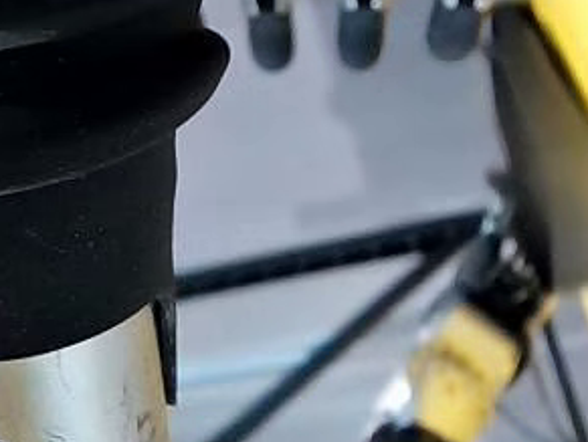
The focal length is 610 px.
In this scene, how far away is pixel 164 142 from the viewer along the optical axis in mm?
63

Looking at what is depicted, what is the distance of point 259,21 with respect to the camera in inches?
7.15

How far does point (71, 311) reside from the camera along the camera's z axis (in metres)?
0.065

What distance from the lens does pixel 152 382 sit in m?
0.080

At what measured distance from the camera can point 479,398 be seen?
425 mm

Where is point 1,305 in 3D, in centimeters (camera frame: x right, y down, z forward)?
(-2.9, 0.8, 6.2)

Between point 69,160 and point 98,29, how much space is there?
1.2 cm

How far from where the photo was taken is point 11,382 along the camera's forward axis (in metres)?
0.067

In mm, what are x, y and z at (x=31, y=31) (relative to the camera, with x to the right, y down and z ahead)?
(-21, -15, 47)

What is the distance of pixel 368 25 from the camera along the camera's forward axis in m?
0.188

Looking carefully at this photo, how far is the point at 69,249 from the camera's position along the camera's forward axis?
0.200 ft

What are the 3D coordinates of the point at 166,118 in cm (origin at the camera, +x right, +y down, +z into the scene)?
(-1.3, -1.0, 5.9)

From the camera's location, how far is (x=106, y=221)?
0.061 meters
